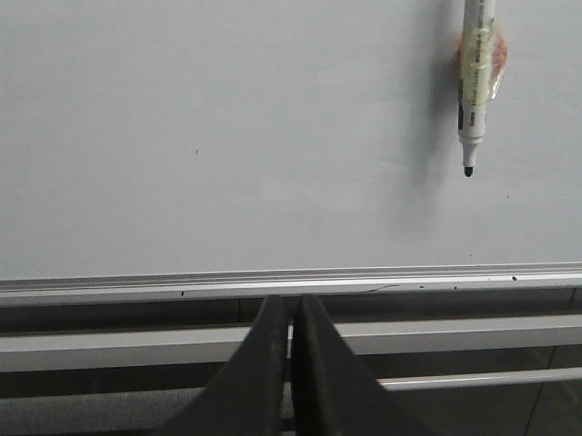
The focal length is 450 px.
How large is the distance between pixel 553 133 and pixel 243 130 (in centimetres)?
19.1

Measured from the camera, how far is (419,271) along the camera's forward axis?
1.035ft

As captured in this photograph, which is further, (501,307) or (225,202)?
(501,307)

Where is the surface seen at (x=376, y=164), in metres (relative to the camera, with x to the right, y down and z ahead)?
(0.052, -0.022, 0.277)

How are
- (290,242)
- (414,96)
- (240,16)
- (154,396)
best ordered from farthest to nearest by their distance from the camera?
(154,396)
(290,242)
(414,96)
(240,16)

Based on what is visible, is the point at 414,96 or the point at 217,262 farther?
the point at 217,262

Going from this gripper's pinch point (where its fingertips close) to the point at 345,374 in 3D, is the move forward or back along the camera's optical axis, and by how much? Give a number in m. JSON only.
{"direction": "back", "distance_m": 0.040}

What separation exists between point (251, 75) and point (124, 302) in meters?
0.171

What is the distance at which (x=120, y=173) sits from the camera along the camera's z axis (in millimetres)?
264

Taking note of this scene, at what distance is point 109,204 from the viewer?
0.271m

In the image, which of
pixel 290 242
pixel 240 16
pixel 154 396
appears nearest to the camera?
pixel 240 16

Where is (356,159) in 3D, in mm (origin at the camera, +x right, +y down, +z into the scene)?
(40, -25, 275)

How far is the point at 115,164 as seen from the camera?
0.858 ft

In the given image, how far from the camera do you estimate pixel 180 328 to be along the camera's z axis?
32.9 centimetres

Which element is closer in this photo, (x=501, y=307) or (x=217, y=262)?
(x=217, y=262)

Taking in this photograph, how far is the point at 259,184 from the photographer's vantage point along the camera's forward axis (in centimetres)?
27.5

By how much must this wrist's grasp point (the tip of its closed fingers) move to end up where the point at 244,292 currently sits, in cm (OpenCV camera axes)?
(-3.2, 3.1, 19.0)

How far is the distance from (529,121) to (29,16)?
0.930 feet

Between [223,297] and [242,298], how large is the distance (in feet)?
0.043

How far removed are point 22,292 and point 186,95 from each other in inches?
6.62

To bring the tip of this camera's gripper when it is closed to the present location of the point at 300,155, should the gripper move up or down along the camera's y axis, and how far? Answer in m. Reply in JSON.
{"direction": "up", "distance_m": 0.060}

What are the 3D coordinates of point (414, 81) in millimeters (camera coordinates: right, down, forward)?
(70, -68, 258)

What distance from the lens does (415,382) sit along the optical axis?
367 millimetres

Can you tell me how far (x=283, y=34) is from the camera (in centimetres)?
24.1

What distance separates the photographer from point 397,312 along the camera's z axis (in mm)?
345

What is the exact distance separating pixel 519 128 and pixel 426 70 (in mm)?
73

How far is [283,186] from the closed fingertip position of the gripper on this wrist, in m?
0.166
